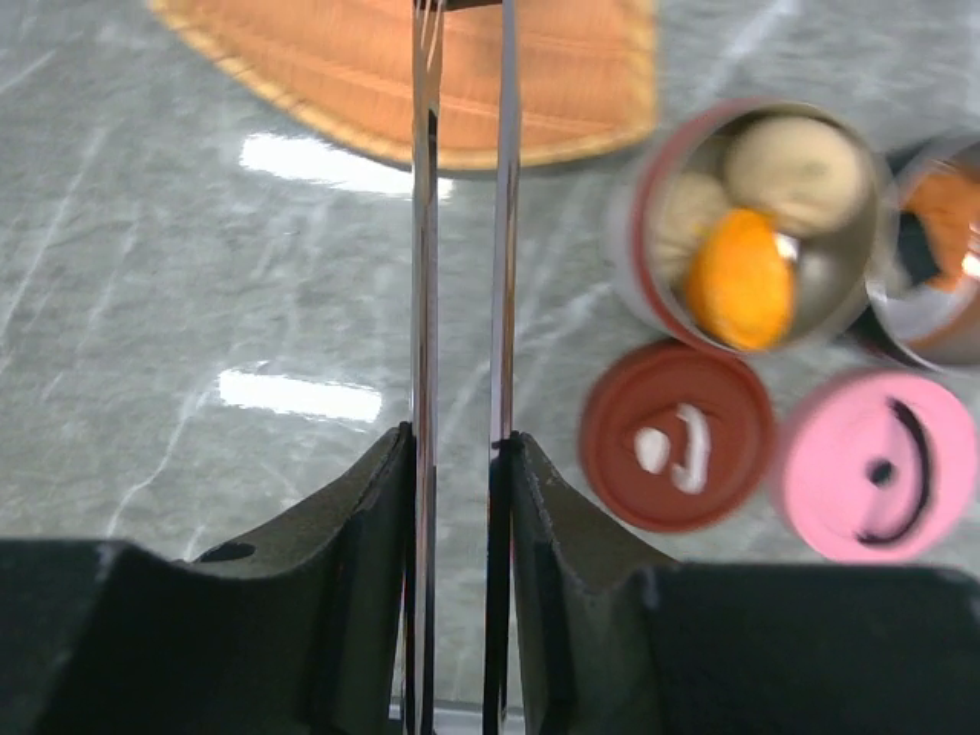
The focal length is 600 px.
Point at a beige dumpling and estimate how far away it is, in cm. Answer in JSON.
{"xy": [793, 169], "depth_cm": 25.4}
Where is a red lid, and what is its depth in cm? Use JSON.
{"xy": [679, 424], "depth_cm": 33.8}
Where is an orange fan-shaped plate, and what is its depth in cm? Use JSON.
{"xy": [328, 60], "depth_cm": 28.9}
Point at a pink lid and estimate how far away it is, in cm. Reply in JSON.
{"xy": [876, 467], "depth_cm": 35.5}
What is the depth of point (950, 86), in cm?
33.2
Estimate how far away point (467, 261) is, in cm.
32.9
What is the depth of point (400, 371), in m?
0.338
